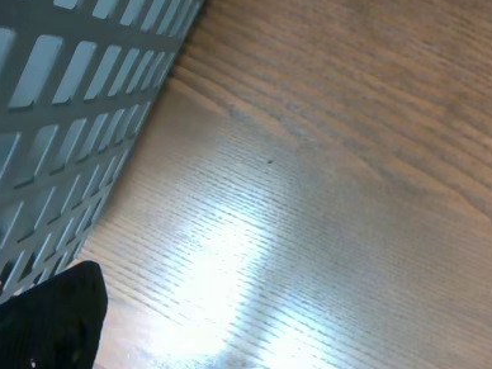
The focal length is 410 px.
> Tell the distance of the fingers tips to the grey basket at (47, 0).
11.1 cm.
